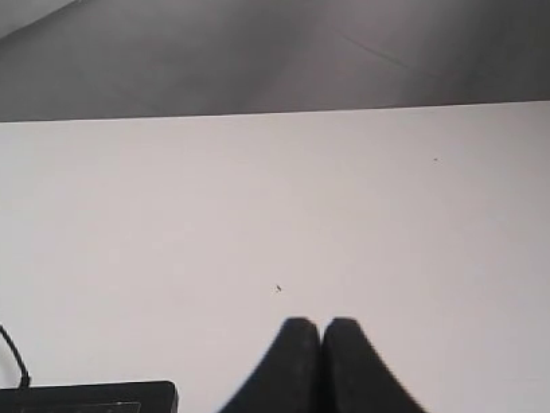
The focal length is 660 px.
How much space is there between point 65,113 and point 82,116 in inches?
0.92

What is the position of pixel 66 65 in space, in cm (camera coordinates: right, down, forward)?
(-27.6, -18.8, 90.7)

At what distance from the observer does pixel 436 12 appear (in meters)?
0.87

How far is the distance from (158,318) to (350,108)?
58.9 cm

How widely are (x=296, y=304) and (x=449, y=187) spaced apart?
0.647 ft

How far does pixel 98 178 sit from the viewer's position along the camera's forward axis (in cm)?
59.5

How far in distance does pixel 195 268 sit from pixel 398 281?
0.466 feet

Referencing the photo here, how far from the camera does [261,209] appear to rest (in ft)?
1.76

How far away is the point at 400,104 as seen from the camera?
94.0cm

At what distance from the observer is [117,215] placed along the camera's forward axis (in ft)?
1.77

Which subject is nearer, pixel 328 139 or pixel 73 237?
pixel 73 237

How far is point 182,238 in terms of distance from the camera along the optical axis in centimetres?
50.5

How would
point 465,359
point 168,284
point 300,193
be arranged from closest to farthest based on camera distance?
point 465,359, point 168,284, point 300,193

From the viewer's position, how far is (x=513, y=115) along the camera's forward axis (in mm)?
672

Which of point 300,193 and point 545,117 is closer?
point 300,193

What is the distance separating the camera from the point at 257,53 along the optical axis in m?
0.90

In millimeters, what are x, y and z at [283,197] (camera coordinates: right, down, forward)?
(7, -8, 551)

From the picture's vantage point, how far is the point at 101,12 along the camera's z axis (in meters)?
0.87

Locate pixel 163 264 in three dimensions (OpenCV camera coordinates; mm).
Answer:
(-79, 41, 477)

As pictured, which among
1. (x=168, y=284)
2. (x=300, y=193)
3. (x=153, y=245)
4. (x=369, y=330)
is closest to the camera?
(x=369, y=330)

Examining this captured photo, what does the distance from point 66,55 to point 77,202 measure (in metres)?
0.41

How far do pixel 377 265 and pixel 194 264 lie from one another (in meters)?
0.13
